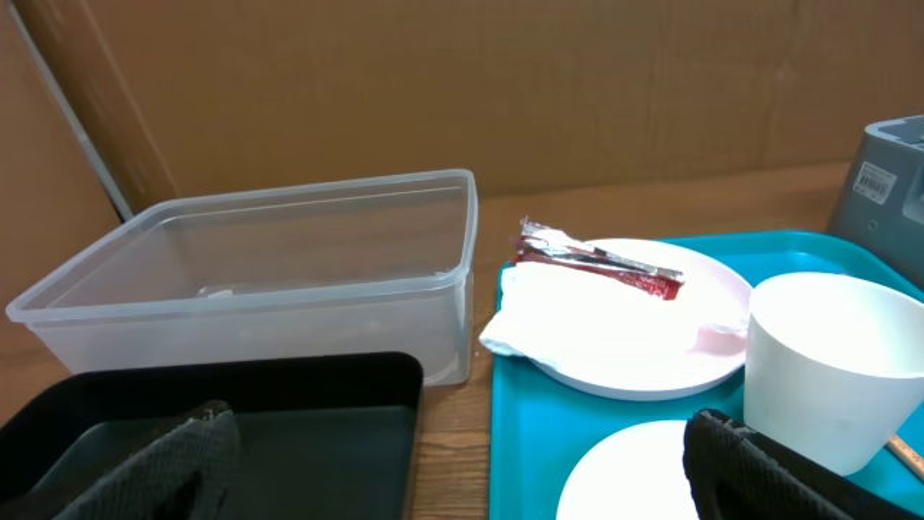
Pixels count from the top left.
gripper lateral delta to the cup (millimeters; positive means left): -190
